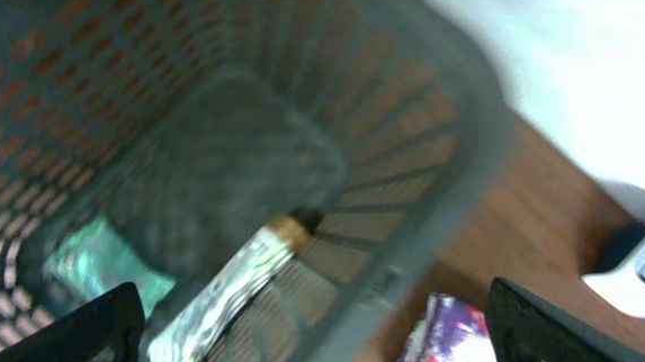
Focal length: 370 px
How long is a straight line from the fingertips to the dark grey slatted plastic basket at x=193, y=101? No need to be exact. 415 millimeters.
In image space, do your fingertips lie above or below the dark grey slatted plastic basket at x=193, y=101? Below.
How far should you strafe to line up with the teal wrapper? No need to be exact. 247 millimeters to the left.
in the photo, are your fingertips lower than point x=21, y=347 No.
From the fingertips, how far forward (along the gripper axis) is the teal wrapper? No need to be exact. 246 millimeters.
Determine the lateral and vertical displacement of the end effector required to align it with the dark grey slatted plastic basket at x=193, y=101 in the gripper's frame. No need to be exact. 158 millimeters to the left; 50 millimeters down.
